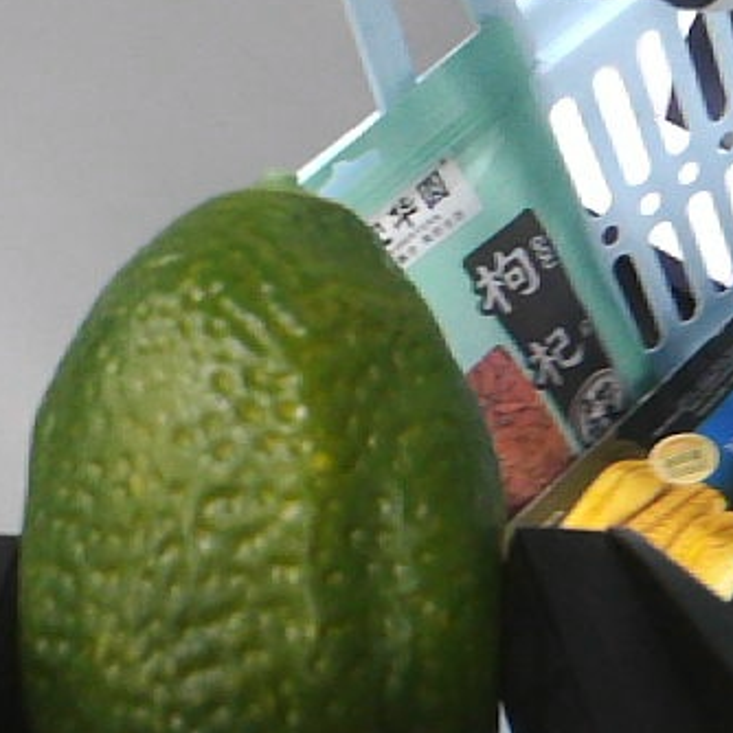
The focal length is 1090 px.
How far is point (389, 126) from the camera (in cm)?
35.8
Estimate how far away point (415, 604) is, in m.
0.107
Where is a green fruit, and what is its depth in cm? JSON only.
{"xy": [264, 519], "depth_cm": 10.2}
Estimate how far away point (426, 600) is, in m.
0.108
